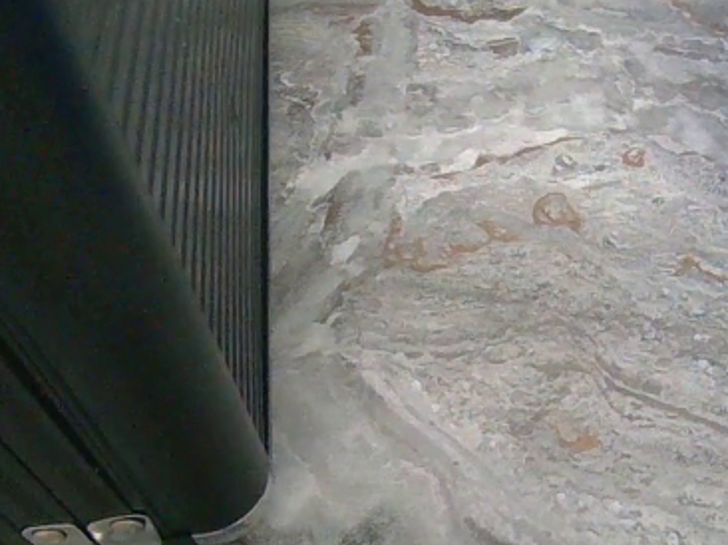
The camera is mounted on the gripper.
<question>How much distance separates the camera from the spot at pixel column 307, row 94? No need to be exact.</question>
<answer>28 centimetres</answer>
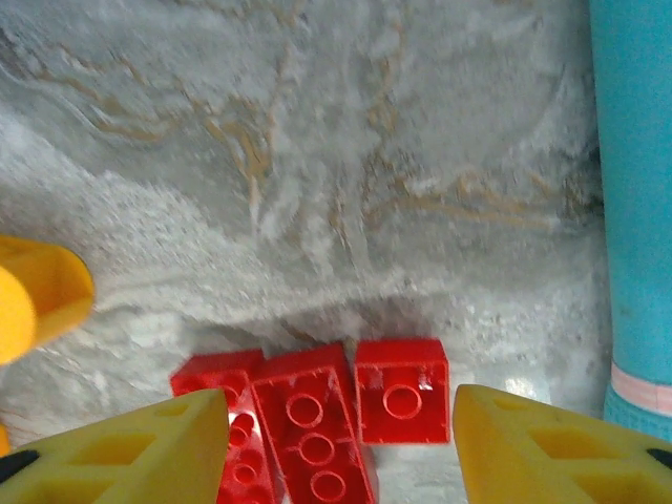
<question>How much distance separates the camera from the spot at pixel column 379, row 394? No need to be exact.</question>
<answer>15 centimetres</answer>
